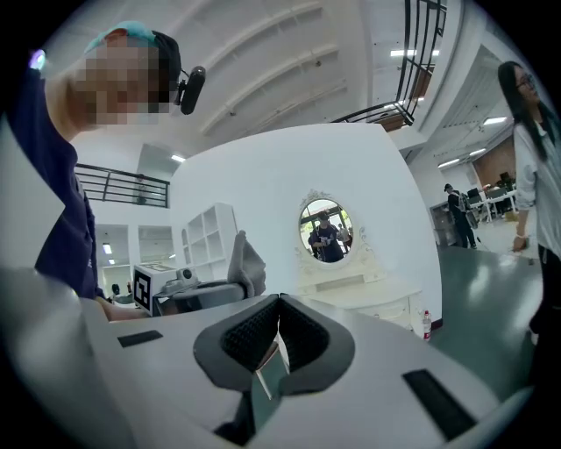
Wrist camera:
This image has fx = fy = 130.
How far is pixel <305, 170> to pixel <206, 271> in feet? Round it. Return JSON. Answer: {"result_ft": 5}
How far is pixel <260, 238> to pixel <351, 258> in feet? Round it. Return JSON. Answer: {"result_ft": 3}
How far is pixel <187, 204> to pixel <285, 119> in feet? Round it. Return JSON. Answer: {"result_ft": 15}
More than 9 feet between the camera and pixel <260, 238>? Return JSON. Answer: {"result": false}
Checking: how far is pixel <347, 166> from my camera right now in feet? Round it. Return JSON. Answer: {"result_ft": 3}
Less than 5 feet between the lens and pixel <305, 170>? Return JSON. Answer: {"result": true}
Work out which of pixel <285, 119> and pixel <206, 271> is closer to the camera. Return JSON. Answer: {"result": "pixel <206, 271>"}
